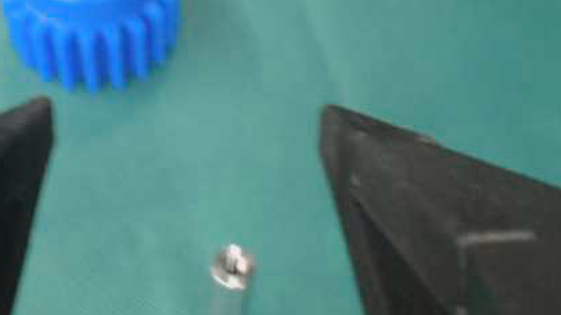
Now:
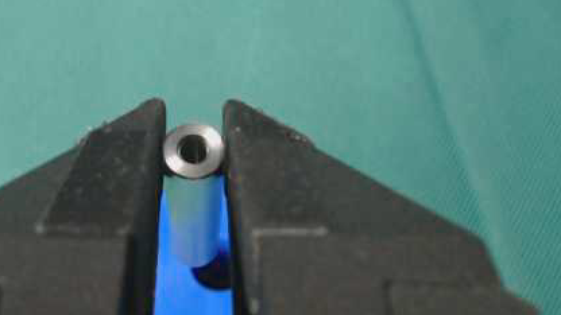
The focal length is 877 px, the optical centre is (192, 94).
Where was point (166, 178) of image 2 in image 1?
moved
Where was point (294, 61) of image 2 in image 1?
out of view
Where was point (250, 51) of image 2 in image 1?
out of view
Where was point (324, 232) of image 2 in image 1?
on the gripper
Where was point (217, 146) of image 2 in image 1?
moved
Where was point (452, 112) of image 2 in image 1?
out of view
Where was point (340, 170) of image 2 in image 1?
on the gripper
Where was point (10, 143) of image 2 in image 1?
out of view
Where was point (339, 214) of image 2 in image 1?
on the gripper
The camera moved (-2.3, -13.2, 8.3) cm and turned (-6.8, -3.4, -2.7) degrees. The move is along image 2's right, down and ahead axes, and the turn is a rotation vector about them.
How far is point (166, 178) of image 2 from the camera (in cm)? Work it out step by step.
Match in image 1: it moved, so can't triangulate
Depth by eye ≈ 14.4 cm
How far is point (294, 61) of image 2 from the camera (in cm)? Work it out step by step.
Match in image 1: out of view, so can't triangulate
Depth by eye ≈ 29.7 cm
